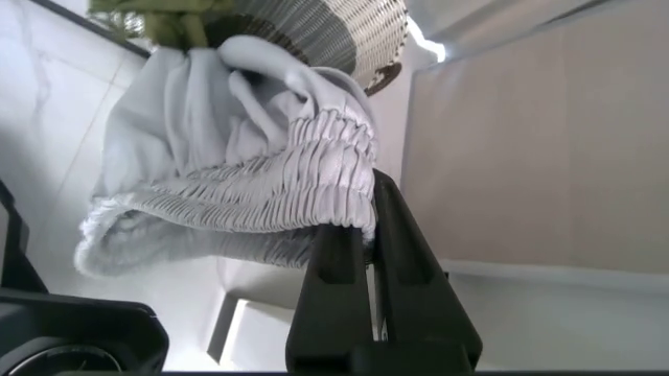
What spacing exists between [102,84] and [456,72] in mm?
1136

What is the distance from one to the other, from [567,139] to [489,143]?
8.40 inches

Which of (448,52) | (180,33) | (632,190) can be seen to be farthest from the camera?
(448,52)

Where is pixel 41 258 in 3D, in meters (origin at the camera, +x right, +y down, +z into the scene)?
(-0.578, 0.142, 0.665)

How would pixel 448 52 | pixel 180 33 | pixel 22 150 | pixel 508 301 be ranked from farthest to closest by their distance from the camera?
pixel 448 52, pixel 508 301, pixel 22 150, pixel 180 33

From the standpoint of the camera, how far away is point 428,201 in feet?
3.853

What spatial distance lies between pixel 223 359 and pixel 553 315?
813mm

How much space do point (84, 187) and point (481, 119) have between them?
114.1 centimetres

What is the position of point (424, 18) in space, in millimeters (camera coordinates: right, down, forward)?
(376, -680, 1349)

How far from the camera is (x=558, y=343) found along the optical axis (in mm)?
818

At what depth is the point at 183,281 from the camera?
0.815m

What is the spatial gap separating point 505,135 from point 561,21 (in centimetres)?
41.6

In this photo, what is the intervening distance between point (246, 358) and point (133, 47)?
0.753 meters

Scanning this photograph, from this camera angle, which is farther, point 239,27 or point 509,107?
point 509,107

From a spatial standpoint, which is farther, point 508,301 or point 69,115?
point 508,301

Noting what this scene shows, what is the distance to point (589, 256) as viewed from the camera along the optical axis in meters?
0.809

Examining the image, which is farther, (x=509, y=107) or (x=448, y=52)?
(x=448, y=52)

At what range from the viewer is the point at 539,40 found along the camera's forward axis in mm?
1092

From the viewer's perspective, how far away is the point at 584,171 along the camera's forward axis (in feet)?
2.876

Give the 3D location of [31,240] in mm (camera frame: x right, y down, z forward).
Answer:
(-591, 106, 659)

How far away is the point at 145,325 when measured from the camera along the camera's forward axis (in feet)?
1.093

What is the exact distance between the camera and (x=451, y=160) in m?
1.164

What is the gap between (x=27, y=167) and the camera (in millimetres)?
667
